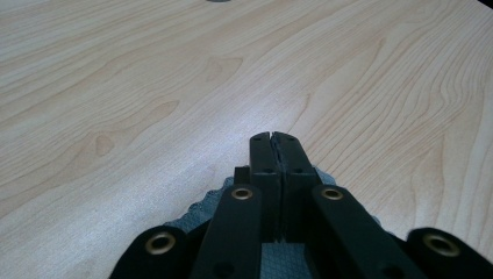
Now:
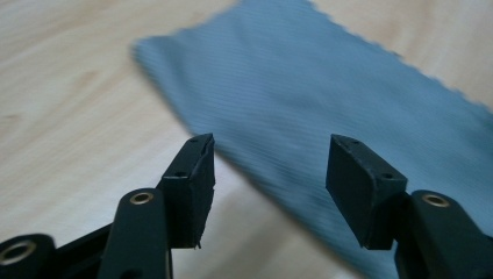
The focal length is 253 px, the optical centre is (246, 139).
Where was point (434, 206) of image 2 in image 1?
on the gripper
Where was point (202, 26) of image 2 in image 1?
[219, 187]
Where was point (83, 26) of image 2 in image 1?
[74, 181]
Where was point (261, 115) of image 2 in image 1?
out of view
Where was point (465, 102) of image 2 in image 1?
out of view
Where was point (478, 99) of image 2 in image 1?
out of view
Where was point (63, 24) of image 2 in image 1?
[48, 178]
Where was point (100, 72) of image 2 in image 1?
[99, 261]
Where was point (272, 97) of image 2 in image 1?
out of view
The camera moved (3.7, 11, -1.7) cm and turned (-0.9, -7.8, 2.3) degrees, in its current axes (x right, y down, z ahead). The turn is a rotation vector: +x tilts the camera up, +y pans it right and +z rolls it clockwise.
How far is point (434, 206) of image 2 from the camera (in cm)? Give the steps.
Match in image 1: it moves with the camera, so can't triangulate
Depth by eye ~ 6.1 cm
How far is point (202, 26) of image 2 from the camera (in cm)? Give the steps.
Match in image 1: (219, 187)
Lens distortion: small
Corrected for the turn = (219, 187) rotated by (0.9, 7.8, -2.3) degrees = (255, 183)
Shift in y = 183 - 26 = 157 px
Pixels from centre = 183 - 139 = 44 px
Depth = (focal length * move down - pixels from centre * move ahead) / shift = (253 * 11 - 44 * (-1.7)) / 157 = (2783 - (-74.8)) / 157 = 2857.8 / 157 = 18.2 cm
